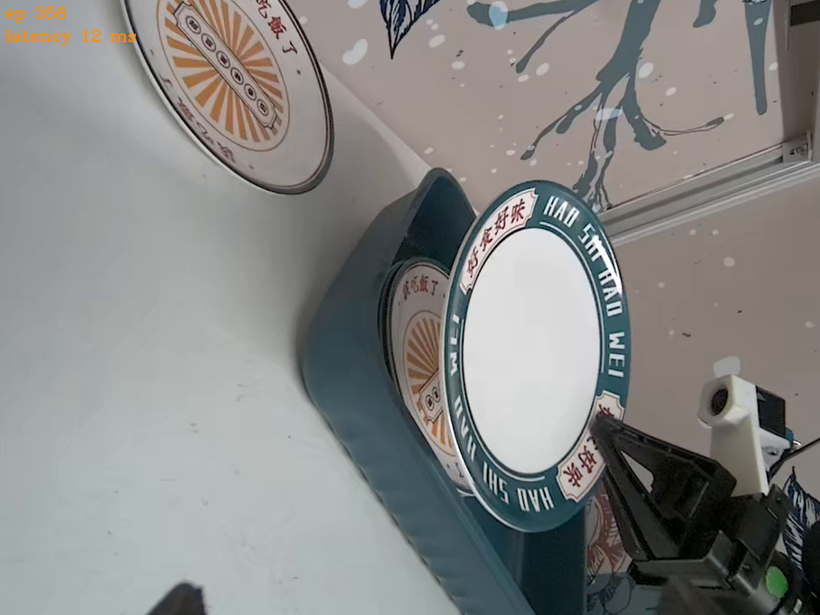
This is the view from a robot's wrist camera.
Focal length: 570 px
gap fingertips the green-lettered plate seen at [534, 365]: 253 millimeters
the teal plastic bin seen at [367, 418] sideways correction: Left by 34 millimeters
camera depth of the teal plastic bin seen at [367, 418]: 346 millimeters
